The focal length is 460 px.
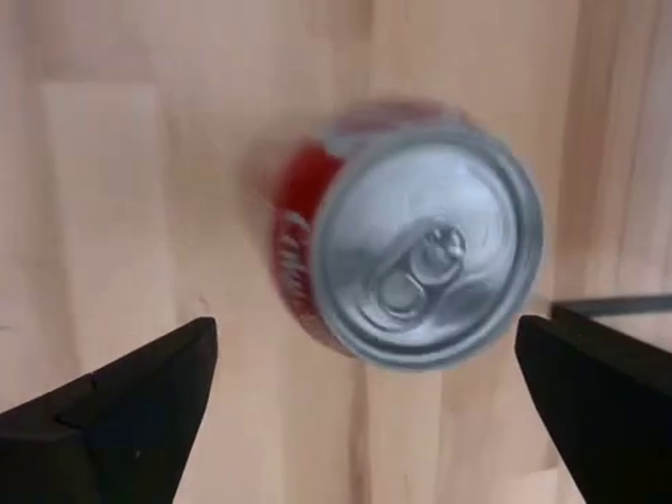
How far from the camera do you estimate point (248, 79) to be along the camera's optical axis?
192 mm

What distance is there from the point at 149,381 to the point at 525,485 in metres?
0.30

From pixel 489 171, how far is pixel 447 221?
0.01 m

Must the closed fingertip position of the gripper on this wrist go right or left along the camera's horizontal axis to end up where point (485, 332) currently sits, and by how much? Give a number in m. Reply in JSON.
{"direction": "right", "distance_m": 0.026}

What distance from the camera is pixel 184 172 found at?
194 mm

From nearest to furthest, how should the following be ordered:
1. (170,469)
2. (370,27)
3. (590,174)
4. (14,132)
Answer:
(170,469)
(14,132)
(370,27)
(590,174)

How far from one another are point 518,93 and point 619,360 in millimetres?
184

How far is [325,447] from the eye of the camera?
0.25m

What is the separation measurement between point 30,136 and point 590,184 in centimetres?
27.2

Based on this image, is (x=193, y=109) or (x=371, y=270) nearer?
(x=371, y=270)

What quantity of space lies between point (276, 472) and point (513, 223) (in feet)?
0.65

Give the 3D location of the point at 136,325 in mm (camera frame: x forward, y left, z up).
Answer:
(203, 89, -33)

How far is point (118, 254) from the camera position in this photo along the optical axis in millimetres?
194

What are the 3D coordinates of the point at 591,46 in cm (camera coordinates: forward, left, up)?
(23.4, -13.1, 10.5)

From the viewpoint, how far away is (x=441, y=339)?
0.10m

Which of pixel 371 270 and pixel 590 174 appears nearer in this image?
pixel 371 270

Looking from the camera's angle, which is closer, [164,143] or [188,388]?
[188,388]

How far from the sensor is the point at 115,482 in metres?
0.07

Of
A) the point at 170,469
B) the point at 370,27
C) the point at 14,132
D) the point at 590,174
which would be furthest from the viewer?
the point at 590,174

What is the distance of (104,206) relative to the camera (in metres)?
0.19

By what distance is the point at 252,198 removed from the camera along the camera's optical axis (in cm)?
20.4

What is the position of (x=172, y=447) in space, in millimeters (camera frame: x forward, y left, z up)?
(83, 30, -36)

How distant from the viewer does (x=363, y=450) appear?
253 millimetres

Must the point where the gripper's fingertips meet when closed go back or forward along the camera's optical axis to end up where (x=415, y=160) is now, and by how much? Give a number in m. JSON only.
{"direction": "back", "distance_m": 0.017}

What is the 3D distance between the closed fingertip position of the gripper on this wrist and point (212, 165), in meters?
0.12

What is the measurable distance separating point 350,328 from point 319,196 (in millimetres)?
28

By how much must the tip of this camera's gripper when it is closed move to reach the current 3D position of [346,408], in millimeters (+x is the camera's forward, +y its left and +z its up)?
(135, 4, -64)
